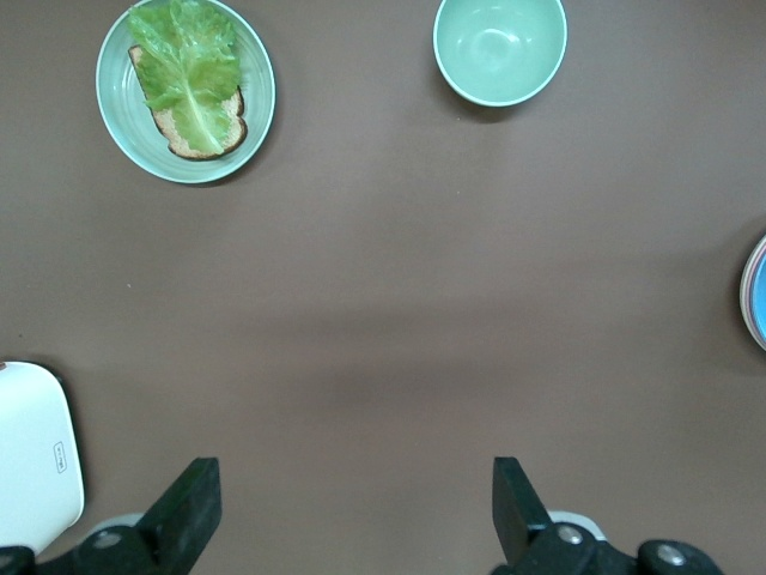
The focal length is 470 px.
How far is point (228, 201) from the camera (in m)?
0.55
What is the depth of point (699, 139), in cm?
52.3
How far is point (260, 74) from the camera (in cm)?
51.8
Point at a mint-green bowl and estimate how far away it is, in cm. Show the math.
Position in the image: (498, 48)
Edge pixels: (436, 53), (564, 53)
Span in pixels = 564 - 436 = 128 px
True span ≈ 13.1 cm
Depth = focal length * true span / span in pixels = 470 * 13.1 / 128 = 48.1 cm
